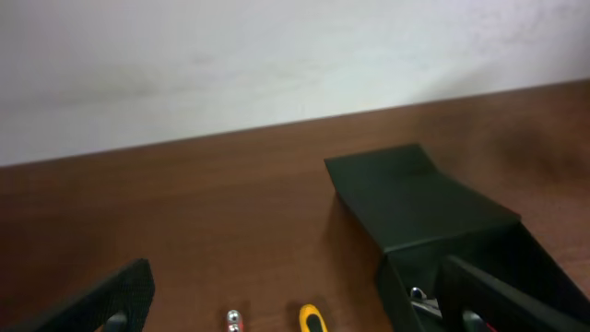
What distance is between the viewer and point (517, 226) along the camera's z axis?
40.5 cm

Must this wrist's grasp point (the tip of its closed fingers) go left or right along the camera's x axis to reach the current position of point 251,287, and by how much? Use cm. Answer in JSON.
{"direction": "left", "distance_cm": 6.3}

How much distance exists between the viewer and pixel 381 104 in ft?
2.28

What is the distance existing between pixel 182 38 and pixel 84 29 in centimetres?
14.2

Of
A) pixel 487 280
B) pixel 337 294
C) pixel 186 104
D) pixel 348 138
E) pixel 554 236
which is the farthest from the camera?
pixel 348 138

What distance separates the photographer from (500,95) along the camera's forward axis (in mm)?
733

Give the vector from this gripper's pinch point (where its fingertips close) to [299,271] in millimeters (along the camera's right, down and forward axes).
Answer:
(5, 120, 343)

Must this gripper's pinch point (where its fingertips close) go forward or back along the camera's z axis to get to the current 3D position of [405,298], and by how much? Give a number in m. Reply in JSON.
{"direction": "forward", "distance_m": 0.243}

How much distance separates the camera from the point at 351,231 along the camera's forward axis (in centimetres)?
48.1

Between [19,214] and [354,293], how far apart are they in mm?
573

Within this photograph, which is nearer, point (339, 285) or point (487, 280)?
point (487, 280)

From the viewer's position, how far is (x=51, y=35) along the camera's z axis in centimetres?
45.1

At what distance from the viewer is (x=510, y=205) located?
51.2 cm

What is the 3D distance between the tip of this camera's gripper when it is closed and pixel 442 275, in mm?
46

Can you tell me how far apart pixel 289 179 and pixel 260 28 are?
270 millimetres

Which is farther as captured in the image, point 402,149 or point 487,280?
point 402,149

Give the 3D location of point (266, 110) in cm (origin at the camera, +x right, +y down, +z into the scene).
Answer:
(-6.2, -12.0, 63.9)

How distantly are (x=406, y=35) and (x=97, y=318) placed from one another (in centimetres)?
64.2

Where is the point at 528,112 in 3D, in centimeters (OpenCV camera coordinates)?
(53.7, -12.4, 68.3)

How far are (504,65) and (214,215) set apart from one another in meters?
0.72

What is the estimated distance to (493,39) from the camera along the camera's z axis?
626 millimetres

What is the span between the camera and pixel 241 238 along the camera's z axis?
0.48 m

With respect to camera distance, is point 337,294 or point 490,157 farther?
point 490,157

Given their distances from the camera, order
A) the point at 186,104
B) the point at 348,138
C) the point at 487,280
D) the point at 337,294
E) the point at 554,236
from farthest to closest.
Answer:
the point at 348,138
the point at 186,104
the point at 554,236
the point at 337,294
the point at 487,280

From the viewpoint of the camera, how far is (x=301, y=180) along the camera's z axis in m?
0.56

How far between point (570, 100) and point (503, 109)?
0.578 feet

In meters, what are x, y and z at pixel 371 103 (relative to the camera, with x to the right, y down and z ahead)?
(0.172, -0.144, 0.688)
